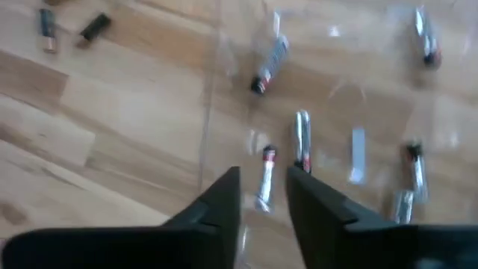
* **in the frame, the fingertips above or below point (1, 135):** below
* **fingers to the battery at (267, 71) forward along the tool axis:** 4.7 in
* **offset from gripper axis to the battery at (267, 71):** right: 0.4 in and up: 1.3 in
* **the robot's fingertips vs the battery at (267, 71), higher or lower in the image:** lower
